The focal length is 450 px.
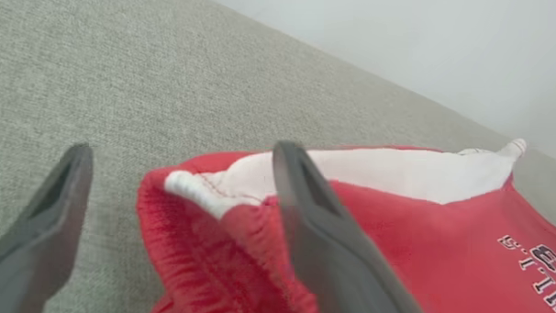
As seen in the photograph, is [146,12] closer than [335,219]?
No

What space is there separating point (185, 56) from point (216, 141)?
0.062 metres

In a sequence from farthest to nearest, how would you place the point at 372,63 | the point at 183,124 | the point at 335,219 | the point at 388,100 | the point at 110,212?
the point at 372,63
the point at 388,100
the point at 183,124
the point at 110,212
the point at 335,219

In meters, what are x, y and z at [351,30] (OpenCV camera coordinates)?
(0.086, -0.150, 0.553)

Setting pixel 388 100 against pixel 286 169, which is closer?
pixel 286 169

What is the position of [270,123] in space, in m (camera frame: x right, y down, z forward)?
(-0.004, -0.018, 0.241)

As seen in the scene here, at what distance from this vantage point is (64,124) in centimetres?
15.0

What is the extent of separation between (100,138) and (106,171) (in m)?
0.015

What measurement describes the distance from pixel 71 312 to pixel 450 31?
57.3cm

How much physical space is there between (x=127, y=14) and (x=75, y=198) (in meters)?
0.170

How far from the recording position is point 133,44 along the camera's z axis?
0.689 feet

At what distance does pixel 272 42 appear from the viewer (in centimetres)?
33.7

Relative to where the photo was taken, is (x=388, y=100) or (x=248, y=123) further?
(x=388, y=100)

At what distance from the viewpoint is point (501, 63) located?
25.35 inches

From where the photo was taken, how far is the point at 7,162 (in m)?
0.127

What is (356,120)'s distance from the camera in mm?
318

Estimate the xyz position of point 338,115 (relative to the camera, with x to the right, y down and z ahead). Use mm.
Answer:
(39, -28, 307)

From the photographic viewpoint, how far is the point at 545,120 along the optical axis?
2.457ft

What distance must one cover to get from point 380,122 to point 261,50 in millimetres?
102

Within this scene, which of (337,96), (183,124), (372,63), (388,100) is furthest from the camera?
(372,63)

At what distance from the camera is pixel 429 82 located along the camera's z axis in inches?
25.25

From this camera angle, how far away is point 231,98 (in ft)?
0.770

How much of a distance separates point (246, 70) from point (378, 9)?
32.2cm
